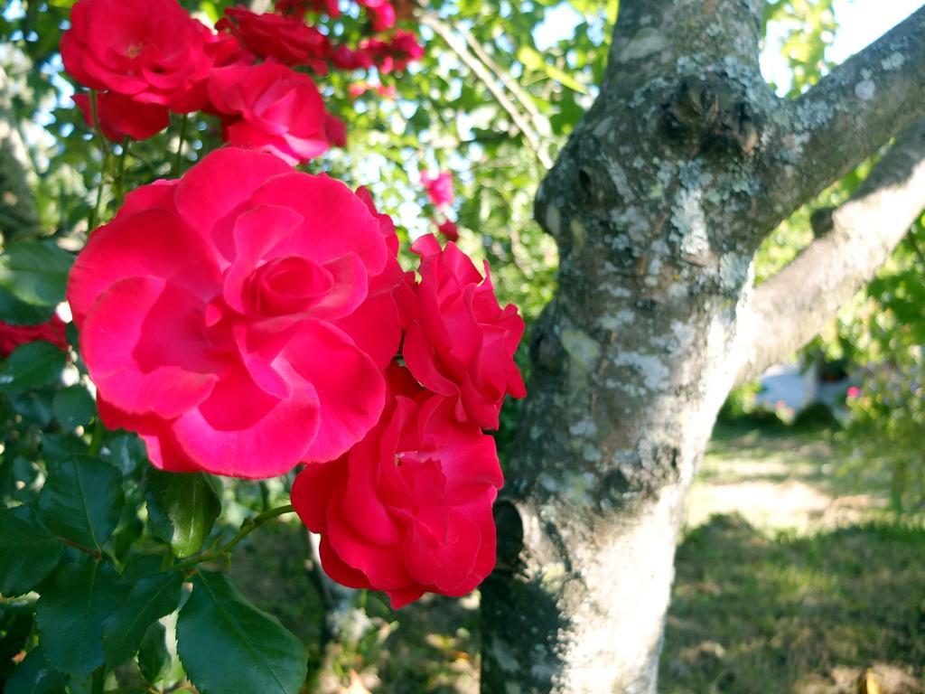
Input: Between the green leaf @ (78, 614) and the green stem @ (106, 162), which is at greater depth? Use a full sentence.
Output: Of the pair the green leaf @ (78, 614) and the green stem @ (106, 162), the one farther out is the green stem.
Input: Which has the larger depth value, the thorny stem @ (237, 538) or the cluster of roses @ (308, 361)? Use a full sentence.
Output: Between the thorny stem @ (237, 538) and the cluster of roses @ (308, 361), the one lying at greater depth is the thorny stem.
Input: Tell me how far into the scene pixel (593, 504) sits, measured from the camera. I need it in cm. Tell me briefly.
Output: The z-distance from the camera to pixel (593, 504) is 45.2 centimetres.
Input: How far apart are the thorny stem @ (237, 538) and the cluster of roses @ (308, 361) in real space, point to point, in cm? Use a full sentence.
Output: Measured point to point, the thorny stem @ (237, 538) and the cluster of roses @ (308, 361) are 9.0 centimetres apart.
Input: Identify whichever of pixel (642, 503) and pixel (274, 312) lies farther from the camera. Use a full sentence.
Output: Looking at pixel (642, 503) and pixel (274, 312), the one further back is pixel (642, 503).
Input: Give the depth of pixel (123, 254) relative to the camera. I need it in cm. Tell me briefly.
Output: The camera is separated from pixel (123, 254) by 26.4 centimetres.
